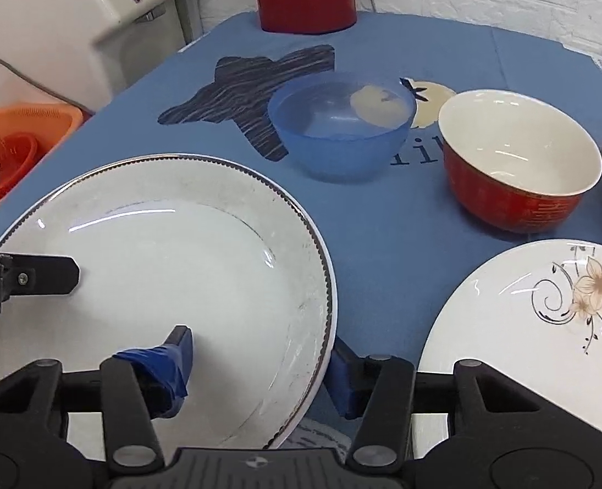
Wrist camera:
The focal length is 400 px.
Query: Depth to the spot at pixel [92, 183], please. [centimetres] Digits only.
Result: 17.1
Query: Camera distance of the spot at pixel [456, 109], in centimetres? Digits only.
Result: 24.1
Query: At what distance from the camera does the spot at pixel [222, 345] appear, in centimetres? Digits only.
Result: 15.2
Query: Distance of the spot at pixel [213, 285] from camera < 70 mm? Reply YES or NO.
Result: NO
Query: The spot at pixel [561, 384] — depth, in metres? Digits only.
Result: 0.164
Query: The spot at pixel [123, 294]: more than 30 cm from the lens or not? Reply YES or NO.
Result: NO
